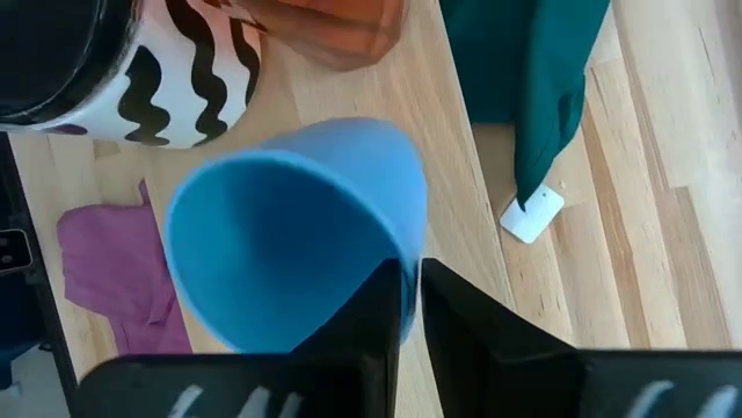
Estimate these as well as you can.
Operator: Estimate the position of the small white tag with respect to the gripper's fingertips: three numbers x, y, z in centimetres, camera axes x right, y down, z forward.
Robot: (11.9, -0.5, 22.3)
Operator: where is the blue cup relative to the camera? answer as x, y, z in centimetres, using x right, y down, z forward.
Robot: (-4.5, 0.4, 13.6)
